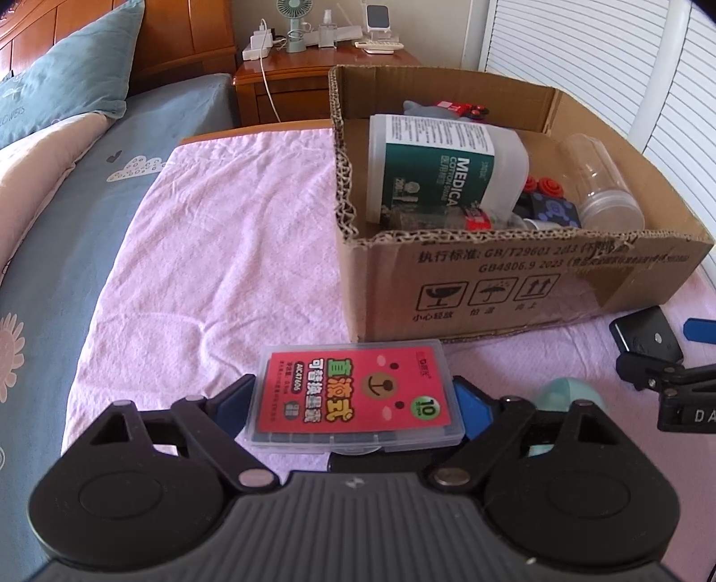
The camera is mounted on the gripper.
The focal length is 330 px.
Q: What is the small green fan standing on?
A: It is standing on the wooden nightstand beside the bed.
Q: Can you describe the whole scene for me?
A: A gripper reaches over a surface covered with a pink cloth, where a flat plastic case with a red label sits in front of an open cardboard box full of containers and other items. To the left is a bed with blue-grey bedding and a pillow. Behind them, a wooden nightstand holds a small fan and some electronics.
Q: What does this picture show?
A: It shows a bedroom seen from behind a black gripper, with assorted small items in and around a cardboard box next to a bed.
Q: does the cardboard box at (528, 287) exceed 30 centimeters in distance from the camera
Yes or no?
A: No
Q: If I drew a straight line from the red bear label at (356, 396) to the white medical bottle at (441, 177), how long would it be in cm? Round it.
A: 11
